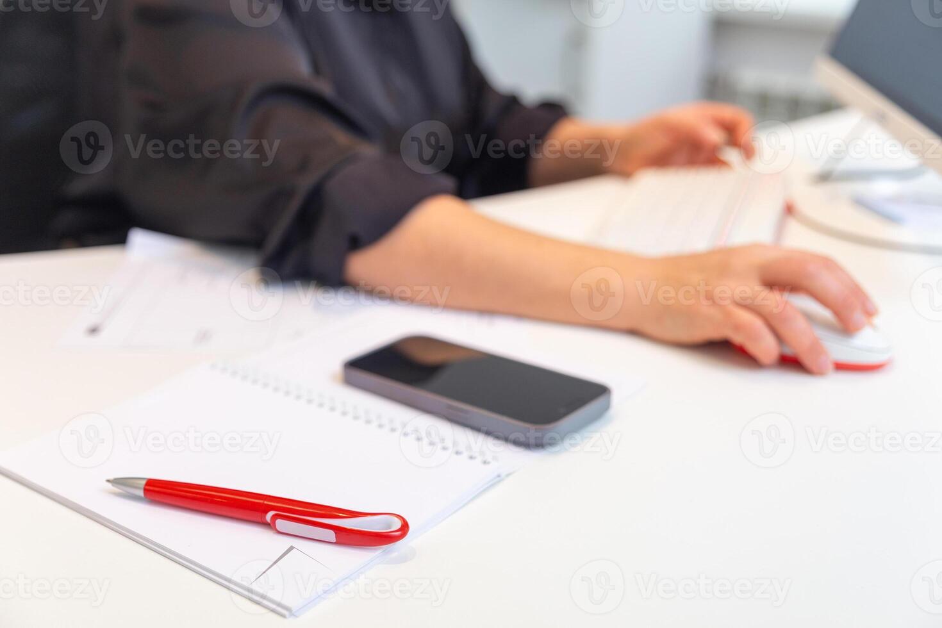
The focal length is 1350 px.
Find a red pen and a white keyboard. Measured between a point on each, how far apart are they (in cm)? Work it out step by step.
Red pen: pixel (273, 511), depth ≈ 61.7 cm
White keyboard: pixel (693, 210), depth ≈ 99.6 cm
Difference across the image ≈ 30.3 cm
Depth difference = 99.6 - 61.7 = 37.9 cm
Distance = √(difference across the image² + depth difference²) = √(30.3² + 37.9²) = 48.5 cm
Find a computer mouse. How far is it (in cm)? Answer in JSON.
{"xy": [839, 340], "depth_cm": 76.4}
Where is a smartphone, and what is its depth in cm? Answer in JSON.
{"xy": [479, 389], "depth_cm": 71.6}
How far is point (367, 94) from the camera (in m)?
1.091
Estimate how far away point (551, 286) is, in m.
0.826
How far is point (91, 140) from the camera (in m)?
1.009
